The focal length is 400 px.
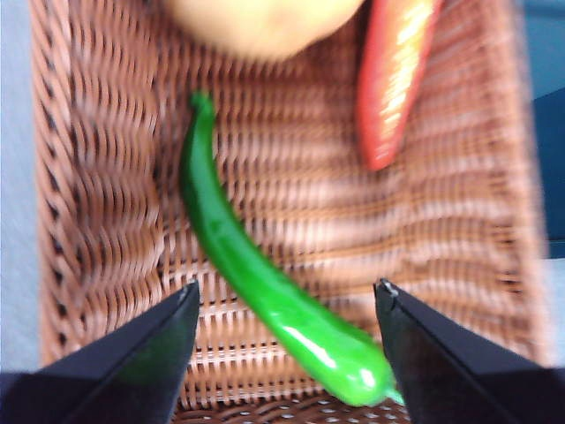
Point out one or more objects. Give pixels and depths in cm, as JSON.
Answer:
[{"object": "red vegetable", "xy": [395, 75], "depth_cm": 19.7}]

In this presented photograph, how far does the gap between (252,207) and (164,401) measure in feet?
0.394

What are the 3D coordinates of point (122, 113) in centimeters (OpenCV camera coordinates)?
(-7.2, -4.3, 17.4)

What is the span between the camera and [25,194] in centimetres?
20.1

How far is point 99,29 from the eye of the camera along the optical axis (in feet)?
0.535

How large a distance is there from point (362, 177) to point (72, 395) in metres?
0.180

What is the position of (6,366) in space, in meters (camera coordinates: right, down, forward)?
(-0.137, 0.075, 0.195)

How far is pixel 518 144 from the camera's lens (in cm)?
18.4

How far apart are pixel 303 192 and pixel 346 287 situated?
56 millimetres

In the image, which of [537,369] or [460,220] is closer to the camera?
[537,369]

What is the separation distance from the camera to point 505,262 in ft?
0.594

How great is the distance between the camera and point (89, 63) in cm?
15.5

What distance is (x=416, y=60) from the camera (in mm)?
196

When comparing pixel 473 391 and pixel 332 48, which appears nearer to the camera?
pixel 473 391

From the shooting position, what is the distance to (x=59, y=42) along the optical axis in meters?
0.142

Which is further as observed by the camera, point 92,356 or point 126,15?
point 126,15

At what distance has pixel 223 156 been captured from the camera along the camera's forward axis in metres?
0.208

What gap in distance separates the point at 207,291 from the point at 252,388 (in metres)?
0.054
